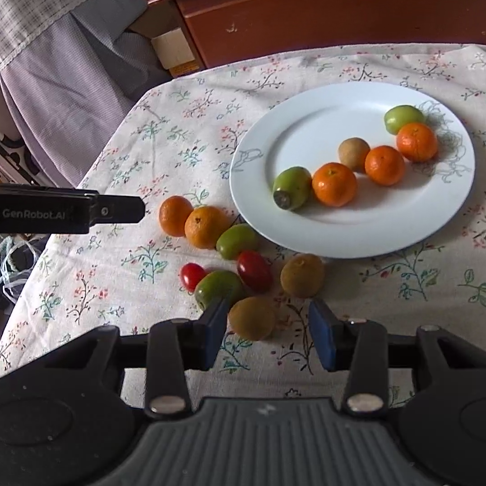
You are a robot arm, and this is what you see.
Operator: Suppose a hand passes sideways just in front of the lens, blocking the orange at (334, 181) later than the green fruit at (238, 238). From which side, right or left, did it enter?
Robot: left
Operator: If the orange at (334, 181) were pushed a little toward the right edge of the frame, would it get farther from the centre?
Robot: yes
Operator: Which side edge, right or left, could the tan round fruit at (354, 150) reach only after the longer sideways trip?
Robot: left
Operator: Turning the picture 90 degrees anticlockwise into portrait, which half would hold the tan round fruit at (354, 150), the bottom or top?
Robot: top
